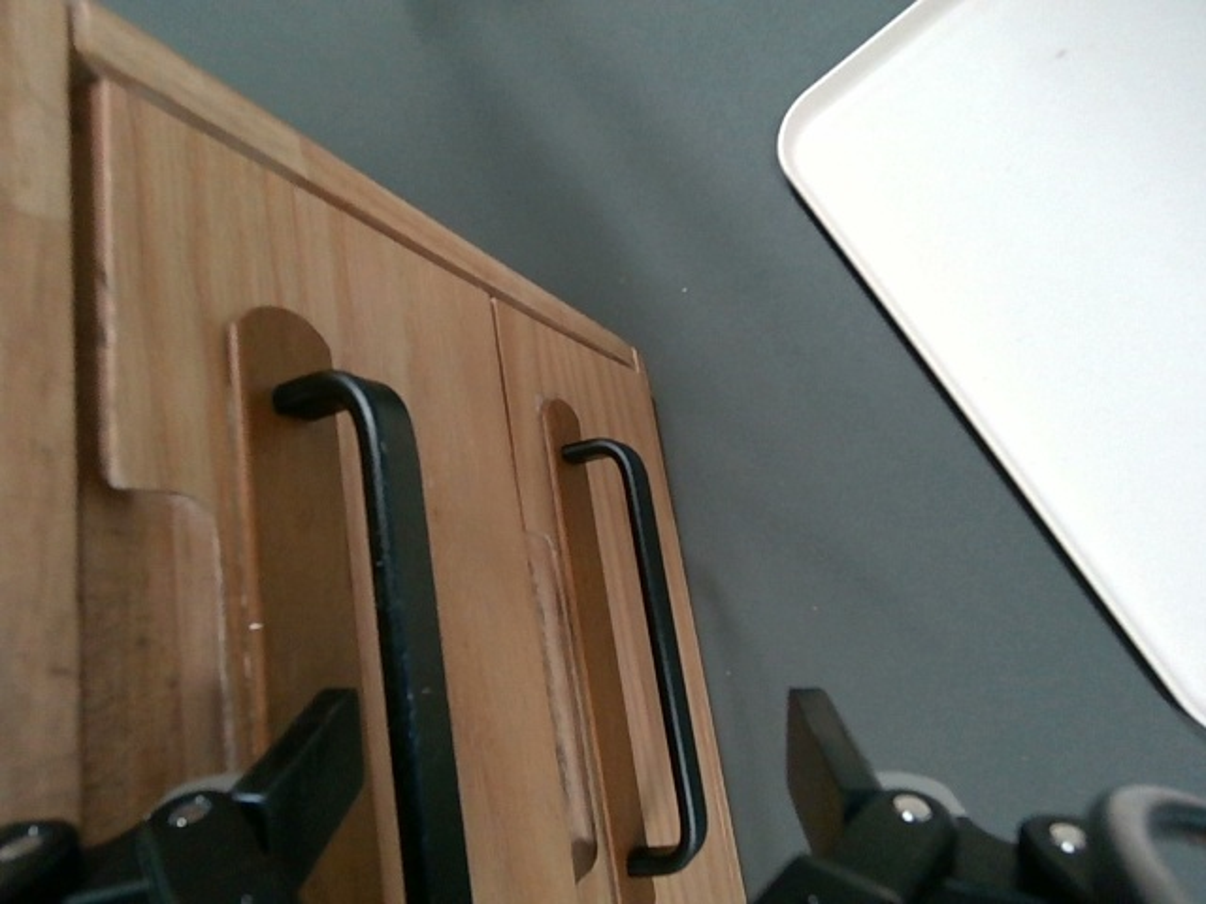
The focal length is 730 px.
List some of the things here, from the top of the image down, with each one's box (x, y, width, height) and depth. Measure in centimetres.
1. white tray: [778, 0, 428, 723], 35.8 cm
2. wooden cabinet: [0, 0, 742, 904], 14.4 cm

